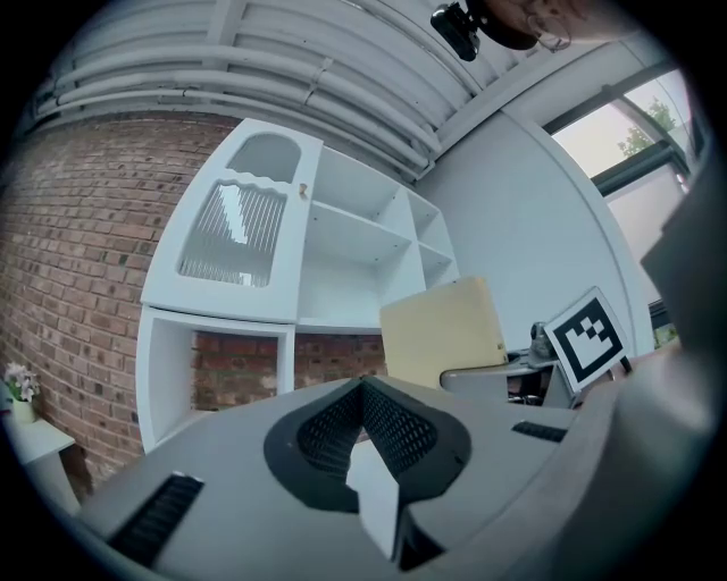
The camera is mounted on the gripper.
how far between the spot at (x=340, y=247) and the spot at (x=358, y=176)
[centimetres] ~33.1 centimetres
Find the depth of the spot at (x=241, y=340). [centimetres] ~48.7 centimetres
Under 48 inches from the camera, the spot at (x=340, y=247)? Yes
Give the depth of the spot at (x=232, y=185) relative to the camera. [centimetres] ~30.7 centimetres
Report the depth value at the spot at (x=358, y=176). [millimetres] ~652 millimetres
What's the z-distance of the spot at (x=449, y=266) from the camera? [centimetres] ~76.8 centimetres
